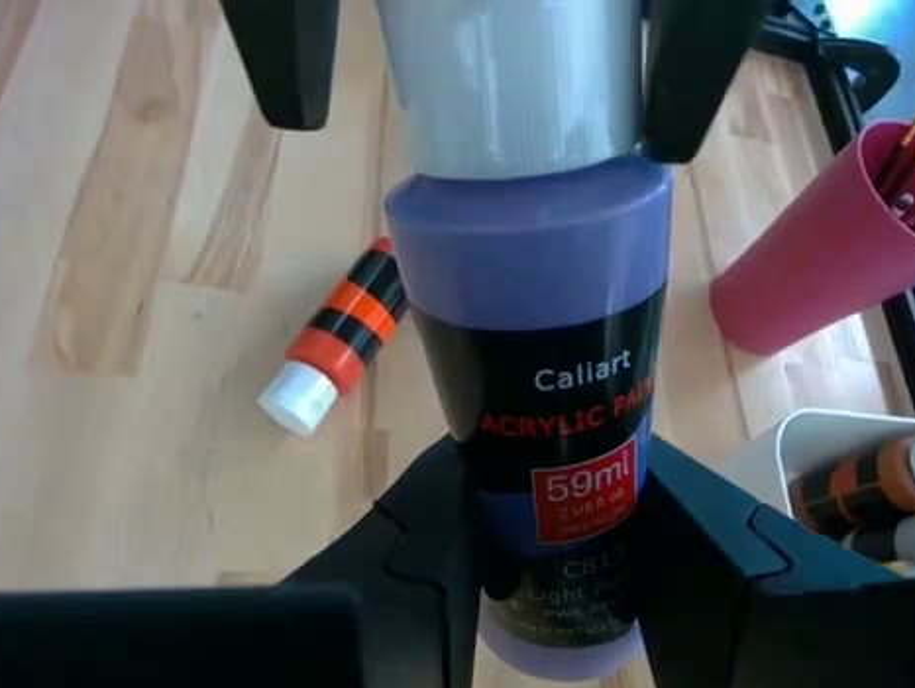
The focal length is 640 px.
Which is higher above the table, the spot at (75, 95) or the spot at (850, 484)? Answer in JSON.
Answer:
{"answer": "spot at (850, 484)"}
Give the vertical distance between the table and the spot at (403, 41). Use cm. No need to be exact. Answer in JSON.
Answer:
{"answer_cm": 25}
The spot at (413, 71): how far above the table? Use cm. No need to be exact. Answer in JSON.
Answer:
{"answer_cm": 25}
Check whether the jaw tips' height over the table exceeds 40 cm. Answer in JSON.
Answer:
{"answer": false}
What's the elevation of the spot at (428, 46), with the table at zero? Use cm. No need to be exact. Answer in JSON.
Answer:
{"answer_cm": 25}
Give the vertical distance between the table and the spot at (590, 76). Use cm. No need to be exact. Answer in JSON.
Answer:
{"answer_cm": 25}
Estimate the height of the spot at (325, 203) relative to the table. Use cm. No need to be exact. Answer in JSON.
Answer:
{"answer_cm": 0}
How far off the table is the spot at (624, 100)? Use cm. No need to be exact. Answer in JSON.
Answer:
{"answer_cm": 25}
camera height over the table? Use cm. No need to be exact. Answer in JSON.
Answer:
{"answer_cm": 29}
